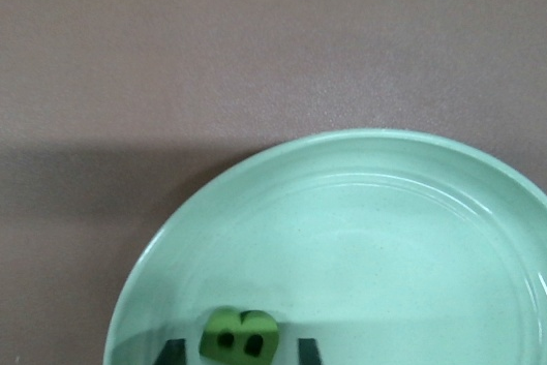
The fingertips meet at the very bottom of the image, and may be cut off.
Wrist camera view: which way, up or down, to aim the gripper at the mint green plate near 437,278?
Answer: up
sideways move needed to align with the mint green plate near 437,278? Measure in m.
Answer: right by 0.08
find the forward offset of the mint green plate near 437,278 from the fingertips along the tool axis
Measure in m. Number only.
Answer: 0.01
